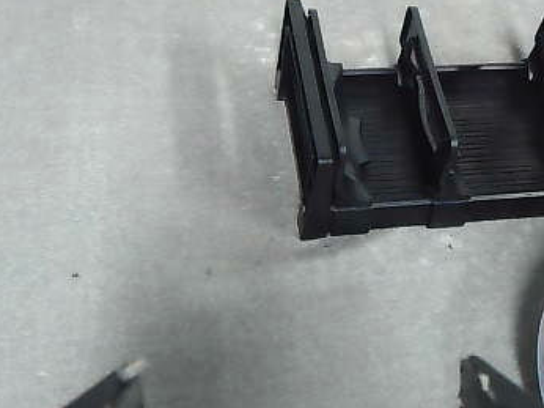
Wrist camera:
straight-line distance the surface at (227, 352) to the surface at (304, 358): 4.1 centimeters
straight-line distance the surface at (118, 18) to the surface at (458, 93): 23.7 centimeters
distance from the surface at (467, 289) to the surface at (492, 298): 1.5 centimeters
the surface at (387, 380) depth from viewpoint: 37.5 centimeters
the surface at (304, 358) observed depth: 37.9 centimeters
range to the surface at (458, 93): 47.2 centimeters
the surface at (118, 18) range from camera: 49.7 centimeters
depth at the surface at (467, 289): 40.7 centimeters
